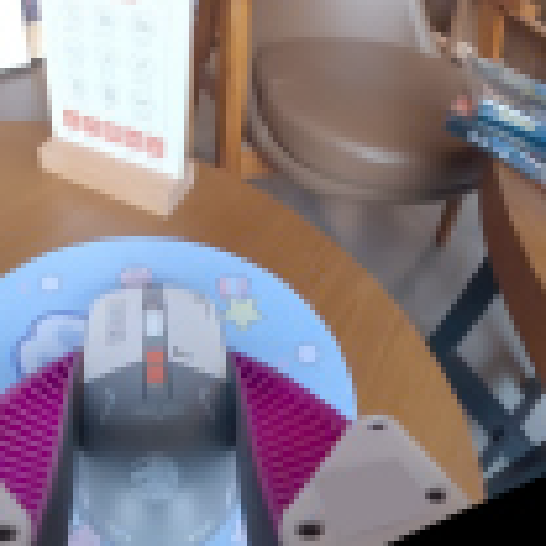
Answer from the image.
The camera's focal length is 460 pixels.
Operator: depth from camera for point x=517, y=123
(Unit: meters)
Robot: 0.399
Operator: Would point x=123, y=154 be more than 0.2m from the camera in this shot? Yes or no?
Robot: Yes.
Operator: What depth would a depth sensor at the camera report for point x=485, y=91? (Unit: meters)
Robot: 0.416
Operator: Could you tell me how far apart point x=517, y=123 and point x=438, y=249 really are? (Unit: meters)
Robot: 0.800
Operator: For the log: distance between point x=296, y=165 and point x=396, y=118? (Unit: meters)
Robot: 0.172
